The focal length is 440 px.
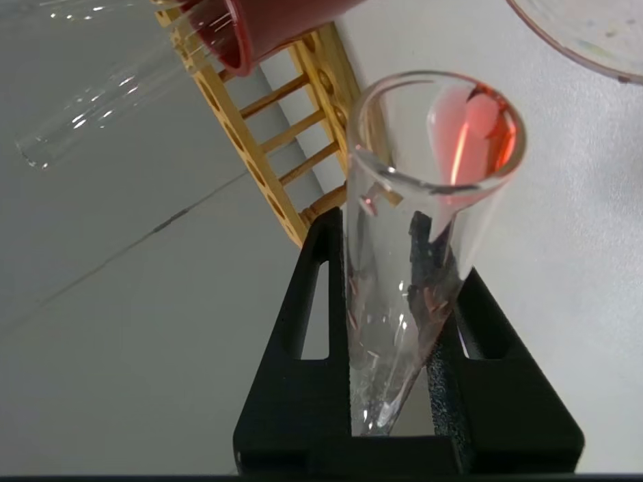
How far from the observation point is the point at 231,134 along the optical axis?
0.961 feet

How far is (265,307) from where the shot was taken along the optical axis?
0.62 meters

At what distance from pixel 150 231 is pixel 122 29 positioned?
21.0 centimetres

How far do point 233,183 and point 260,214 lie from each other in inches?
2.12

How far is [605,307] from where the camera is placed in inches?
7.99

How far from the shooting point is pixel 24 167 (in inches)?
17.06

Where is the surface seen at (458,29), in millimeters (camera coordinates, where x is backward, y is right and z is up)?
(-179, 57, 88)

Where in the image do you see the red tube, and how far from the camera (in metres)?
(296, 17), 0.133 metres

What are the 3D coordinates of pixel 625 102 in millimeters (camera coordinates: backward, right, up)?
(-133, 96, 44)

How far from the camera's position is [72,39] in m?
0.41

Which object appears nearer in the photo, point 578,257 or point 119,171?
point 578,257

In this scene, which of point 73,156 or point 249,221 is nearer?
point 73,156

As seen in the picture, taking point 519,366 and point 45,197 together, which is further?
point 45,197

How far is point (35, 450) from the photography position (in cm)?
54.9

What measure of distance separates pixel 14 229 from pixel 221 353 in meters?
0.29

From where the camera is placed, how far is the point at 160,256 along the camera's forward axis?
52.6 centimetres

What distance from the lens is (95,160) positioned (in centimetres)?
45.7

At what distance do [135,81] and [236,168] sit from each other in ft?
0.45
